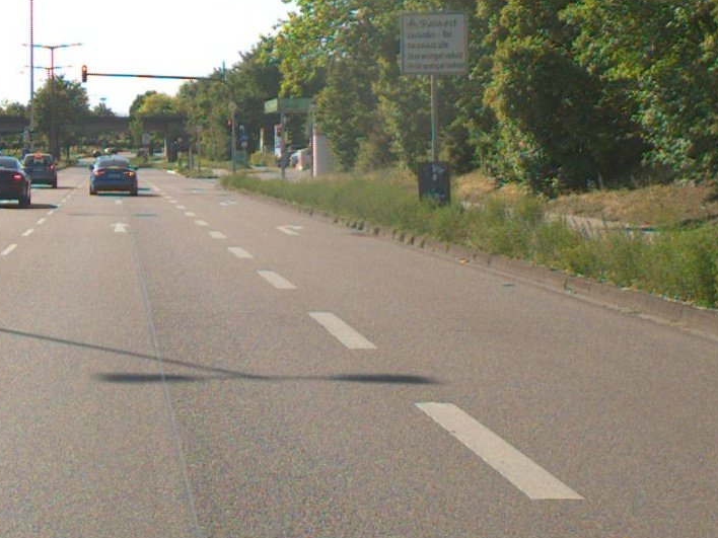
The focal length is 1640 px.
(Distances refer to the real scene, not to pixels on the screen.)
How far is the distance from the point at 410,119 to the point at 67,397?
4724 cm

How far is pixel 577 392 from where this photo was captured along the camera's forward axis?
1116cm

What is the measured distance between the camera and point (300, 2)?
78.5m

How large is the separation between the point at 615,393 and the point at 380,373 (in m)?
1.68

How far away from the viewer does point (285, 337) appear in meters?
13.9

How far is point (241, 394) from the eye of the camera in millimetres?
10494

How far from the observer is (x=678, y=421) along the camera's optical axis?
1005 centimetres

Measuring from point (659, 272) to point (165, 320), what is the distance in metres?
5.32

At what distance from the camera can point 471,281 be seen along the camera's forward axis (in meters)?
20.7

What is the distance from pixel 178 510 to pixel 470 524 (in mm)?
1218

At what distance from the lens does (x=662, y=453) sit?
29.4ft

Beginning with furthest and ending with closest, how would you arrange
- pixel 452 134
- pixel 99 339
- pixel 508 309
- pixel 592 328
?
1. pixel 452 134
2. pixel 508 309
3. pixel 592 328
4. pixel 99 339

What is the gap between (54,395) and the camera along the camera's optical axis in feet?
33.6

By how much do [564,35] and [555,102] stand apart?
1898 mm

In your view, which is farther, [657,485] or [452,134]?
[452,134]

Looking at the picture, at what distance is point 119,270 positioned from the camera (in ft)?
70.3

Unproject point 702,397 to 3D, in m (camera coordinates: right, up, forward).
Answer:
(2.21, -0.79, 11.12)

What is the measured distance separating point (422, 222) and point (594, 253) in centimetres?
1046

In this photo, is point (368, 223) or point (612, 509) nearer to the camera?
point (612, 509)

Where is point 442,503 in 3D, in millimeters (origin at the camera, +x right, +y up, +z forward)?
(363, -987, 7475)

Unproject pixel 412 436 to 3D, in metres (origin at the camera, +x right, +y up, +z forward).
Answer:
(0.28, -0.87, 9.23)

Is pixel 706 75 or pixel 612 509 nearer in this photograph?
pixel 612 509

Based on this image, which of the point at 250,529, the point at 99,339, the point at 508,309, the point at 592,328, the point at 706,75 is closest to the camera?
the point at 250,529
